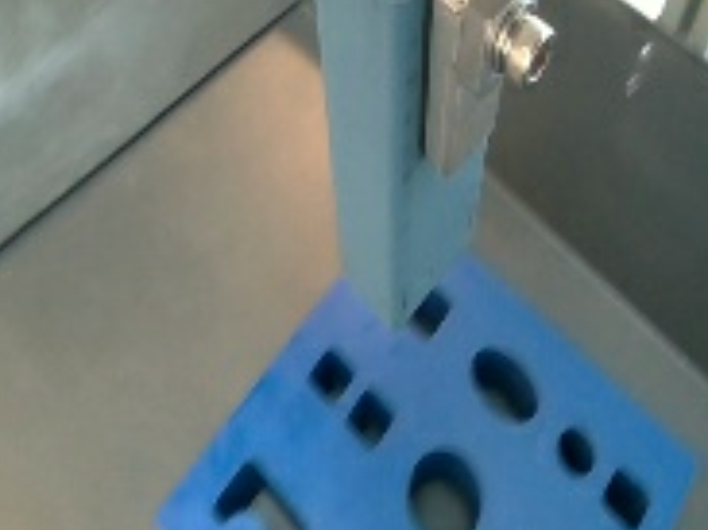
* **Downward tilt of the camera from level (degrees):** 60 degrees
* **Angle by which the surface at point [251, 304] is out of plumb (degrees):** 90 degrees
